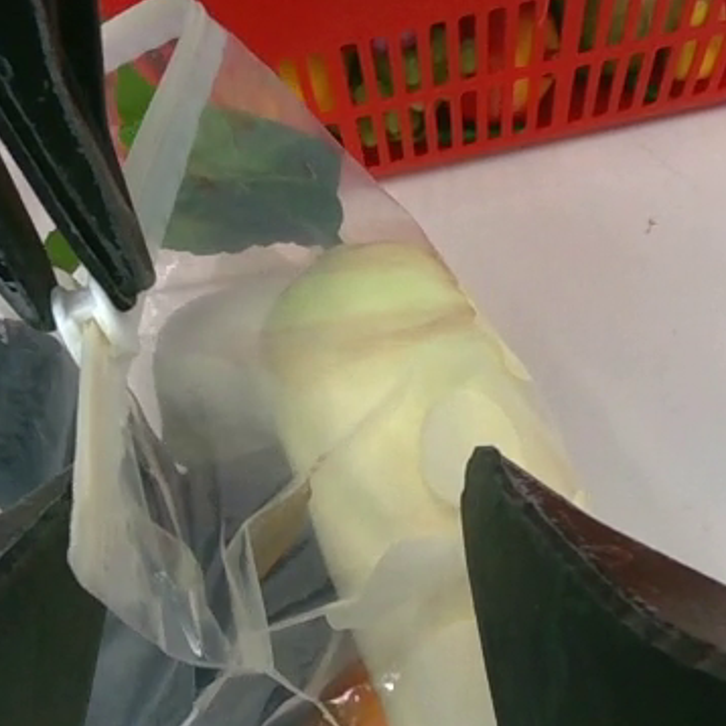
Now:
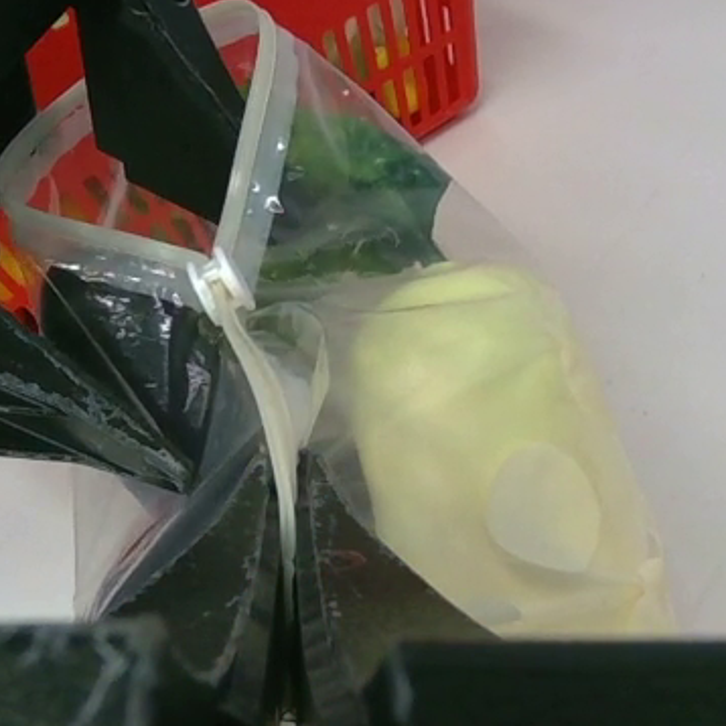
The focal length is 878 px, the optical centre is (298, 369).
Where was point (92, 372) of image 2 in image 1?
moved
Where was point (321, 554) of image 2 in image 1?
on the gripper
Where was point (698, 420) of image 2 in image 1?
out of view
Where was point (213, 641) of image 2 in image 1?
on the gripper
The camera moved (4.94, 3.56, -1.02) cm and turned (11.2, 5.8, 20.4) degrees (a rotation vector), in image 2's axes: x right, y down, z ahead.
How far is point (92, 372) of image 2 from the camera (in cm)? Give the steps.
Same point in image 1: it moved, so can't triangulate
Depth ≈ 20.4 cm
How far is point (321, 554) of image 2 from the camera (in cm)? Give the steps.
Same point in image 1: it moves with the camera, so can't triangulate
Depth ≈ 9.9 cm
